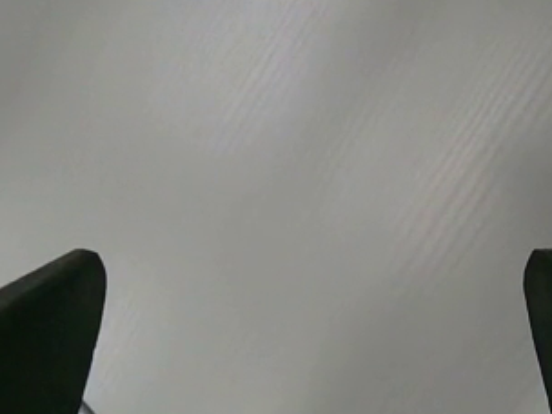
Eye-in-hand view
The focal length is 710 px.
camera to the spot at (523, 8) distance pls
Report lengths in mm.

about 256 mm

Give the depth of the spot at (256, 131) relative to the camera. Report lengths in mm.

about 322 mm

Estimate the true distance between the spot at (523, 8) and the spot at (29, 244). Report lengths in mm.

about 287 mm

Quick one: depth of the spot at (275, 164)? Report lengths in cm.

about 32.0 cm

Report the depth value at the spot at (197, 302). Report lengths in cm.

about 35.2 cm

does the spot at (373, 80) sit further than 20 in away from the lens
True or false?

false

